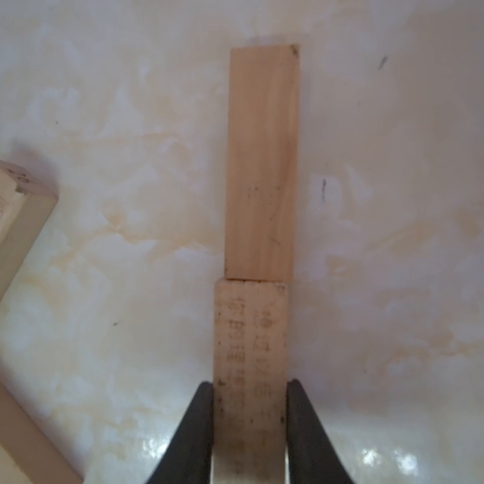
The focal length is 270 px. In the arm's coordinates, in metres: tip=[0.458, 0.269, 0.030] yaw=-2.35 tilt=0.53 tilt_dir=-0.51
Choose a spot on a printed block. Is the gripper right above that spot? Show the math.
Printed block: at (250, 335)
Going straight down, the gripper lands at: (246, 397)
Gap right in the image: about 0.002 m
Gap up in the image: about 0.022 m
Image right, in the arm's axes = (cos(yaw), sin(yaw)) = (cos(-2.35), sin(-2.35)) = (-0.703, -0.711)
Image up, in the arm's axes = (-sin(yaw), cos(yaw)) = (0.711, -0.703)
Move = gap right * image right + gap up * image up = 0.002 * (-0.703, -0.711) + 0.022 * (0.711, -0.703) = (0.014, -0.017) m
New position = tip + move = (0.458, 0.269) + (0.014, -0.017) = (0.472, 0.252) m
Length of the move = sqrt(0.014^2 + (-0.017)^2) = 0.022 m
Lined up (within 0.02 m)? 0.022 >= 0.02, so no
